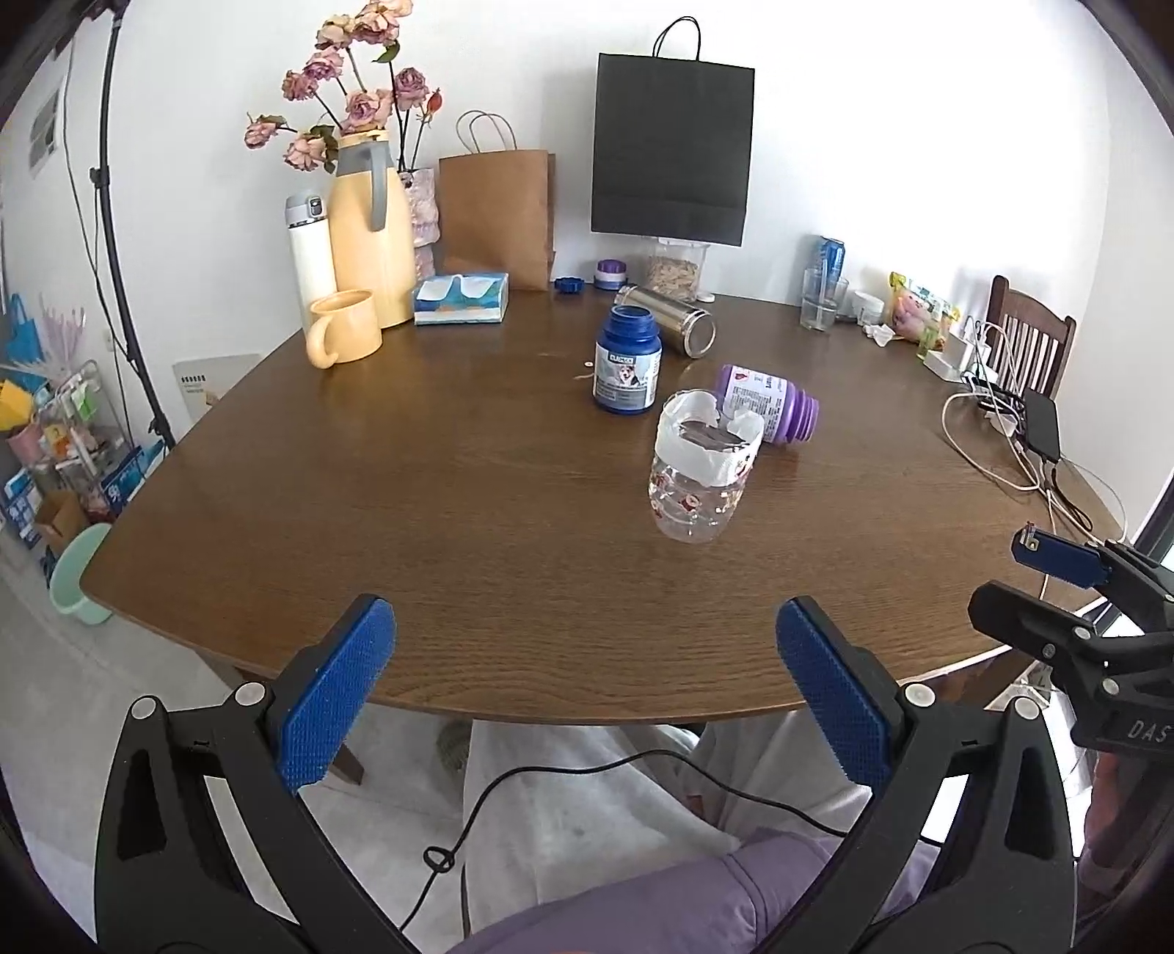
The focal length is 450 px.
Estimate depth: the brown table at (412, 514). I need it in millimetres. 321 mm
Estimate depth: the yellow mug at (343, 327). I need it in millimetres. 493 mm
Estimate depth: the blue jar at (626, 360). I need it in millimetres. 405 mm
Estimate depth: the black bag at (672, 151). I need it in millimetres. 569 mm
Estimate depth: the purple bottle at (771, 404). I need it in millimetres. 379 mm
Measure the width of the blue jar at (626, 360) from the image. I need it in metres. 0.063 m
